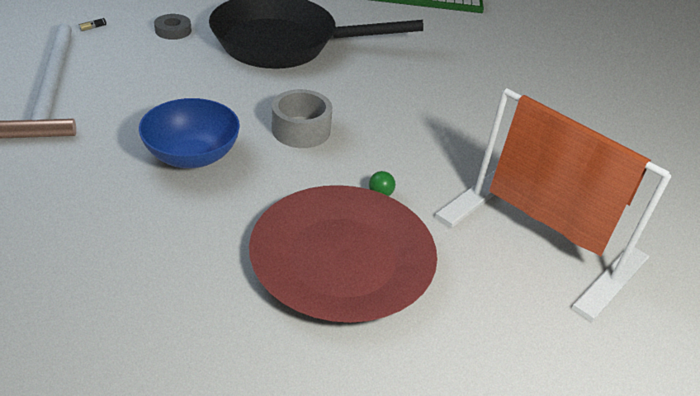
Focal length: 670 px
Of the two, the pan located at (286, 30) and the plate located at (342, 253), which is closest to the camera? the plate
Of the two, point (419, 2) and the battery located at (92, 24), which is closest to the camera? the battery located at (92, 24)
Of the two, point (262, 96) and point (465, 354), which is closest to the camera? point (465, 354)
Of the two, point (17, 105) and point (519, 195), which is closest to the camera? point (519, 195)
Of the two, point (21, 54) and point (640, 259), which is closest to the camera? point (640, 259)
